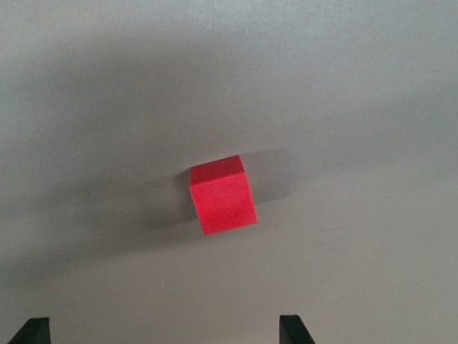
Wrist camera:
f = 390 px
1. With respect to the gripper, is the red cube located on the left or on the right?
right
2. What is the forward (approach-axis) distance from the jaw tips to the red cube? In inches, please. Just the number.
3.2
3. Looking at the wrist camera feed, what's the up/down separation between the red cube and the gripper's pointing line? In inches, please. Just the number. Count down as positive.
-1.7
